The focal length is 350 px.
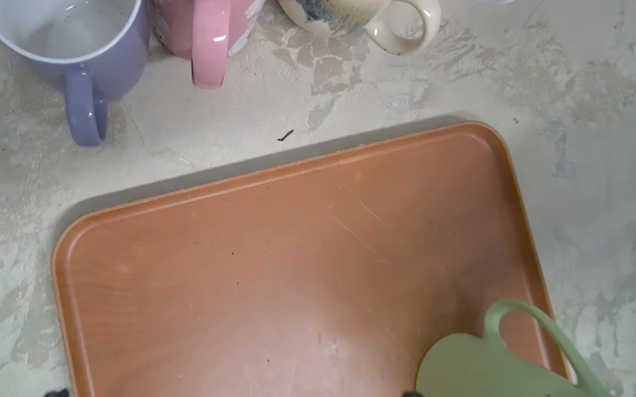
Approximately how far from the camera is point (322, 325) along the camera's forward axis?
287 mm

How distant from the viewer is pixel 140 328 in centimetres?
23.4

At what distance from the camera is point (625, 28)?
17.16 inches

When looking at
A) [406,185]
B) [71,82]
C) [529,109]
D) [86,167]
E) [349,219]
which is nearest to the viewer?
[71,82]

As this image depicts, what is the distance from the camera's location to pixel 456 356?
0.299 m

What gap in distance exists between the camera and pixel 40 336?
8.28 inches

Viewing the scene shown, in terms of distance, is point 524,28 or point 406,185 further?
point 524,28

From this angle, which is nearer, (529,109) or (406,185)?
(406,185)

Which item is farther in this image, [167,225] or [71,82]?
[167,225]

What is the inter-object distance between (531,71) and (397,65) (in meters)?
0.141

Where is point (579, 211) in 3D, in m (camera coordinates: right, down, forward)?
(0.235, 0.009, 0.395)

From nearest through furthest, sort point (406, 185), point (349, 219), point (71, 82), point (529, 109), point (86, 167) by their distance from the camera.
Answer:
point (71, 82)
point (86, 167)
point (349, 219)
point (406, 185)
point (529, 109)

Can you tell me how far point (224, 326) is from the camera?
25.7 centimetres

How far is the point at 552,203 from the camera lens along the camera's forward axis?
15.13 inches

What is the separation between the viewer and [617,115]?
0.422 metres

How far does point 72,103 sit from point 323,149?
0.630 feet

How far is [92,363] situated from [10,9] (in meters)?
0.223

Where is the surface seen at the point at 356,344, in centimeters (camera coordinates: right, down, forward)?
(2.6, 10.8, 29.7)

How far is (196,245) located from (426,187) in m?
0.201

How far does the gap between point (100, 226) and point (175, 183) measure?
2.42 inches

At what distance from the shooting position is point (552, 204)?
1.260 ft

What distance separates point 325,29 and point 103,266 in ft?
0.759

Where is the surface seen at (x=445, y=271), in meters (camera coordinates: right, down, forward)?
(0.102, 0.056, 0.332)
